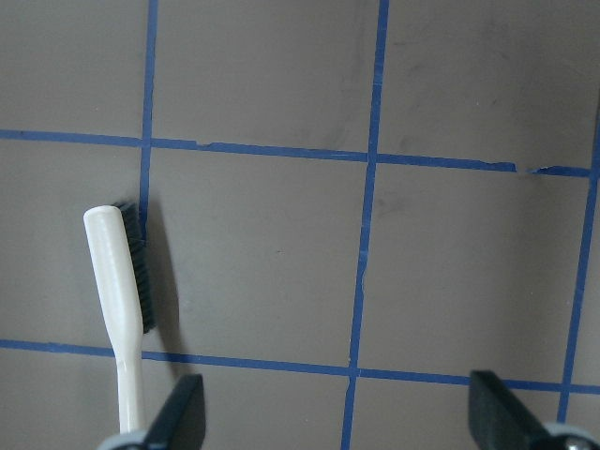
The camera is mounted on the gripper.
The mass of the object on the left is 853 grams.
Could you estimate how far pixel (137, 240) is from the camera? Measure in centimeters. No need to be exact. Answer in a sentence.

It's 48 cm away.

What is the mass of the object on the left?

The mass of the object on the left is 853 grams.

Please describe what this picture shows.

The picture shows a white brush with dark bristles lying on a grey surface divided by blue lines, with the tips of a gripper visible at the bottom edge.

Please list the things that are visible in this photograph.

White-handled brush, grey surface with blue lines, gripper fingertips

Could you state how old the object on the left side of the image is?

The age of that object cannot be determined from the photograph.

